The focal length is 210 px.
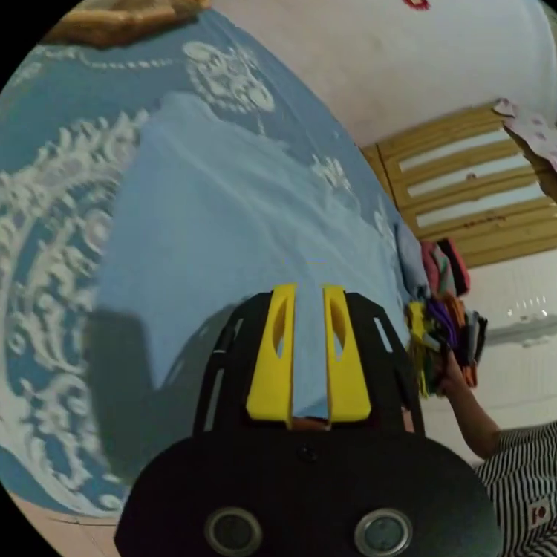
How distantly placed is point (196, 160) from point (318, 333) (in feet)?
0.95

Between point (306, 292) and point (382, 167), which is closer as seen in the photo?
point (306, 292)

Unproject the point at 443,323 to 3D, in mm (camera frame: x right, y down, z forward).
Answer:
(612, 161, 610)

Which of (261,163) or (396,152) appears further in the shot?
(396,152)

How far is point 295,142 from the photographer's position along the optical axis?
399 mm

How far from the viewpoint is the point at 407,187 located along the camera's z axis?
1.83 metres

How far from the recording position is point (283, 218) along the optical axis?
28.8 cm

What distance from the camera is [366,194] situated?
2.204 ft

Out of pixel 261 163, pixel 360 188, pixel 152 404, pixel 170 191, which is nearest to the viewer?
pixel 152 404

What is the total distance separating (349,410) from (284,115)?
52.7cm

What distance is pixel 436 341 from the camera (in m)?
0.61

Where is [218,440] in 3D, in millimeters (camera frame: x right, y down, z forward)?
(-19, 46, 48)

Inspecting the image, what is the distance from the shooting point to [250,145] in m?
0.29

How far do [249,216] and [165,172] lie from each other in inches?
4.38

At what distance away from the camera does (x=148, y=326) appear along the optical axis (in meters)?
0.16

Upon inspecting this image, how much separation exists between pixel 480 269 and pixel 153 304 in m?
1.94

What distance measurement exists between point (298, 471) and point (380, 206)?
36.57 inches

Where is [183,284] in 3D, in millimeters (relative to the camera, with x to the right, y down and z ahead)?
(-91, 4, 191)

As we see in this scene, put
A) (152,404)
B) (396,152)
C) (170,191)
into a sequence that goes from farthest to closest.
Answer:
(396,152), (170,191), (152,404)

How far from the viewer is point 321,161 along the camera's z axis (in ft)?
1.52

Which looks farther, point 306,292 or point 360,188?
point 360,188

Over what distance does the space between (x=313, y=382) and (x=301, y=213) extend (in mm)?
255

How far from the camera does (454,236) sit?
4.533ft
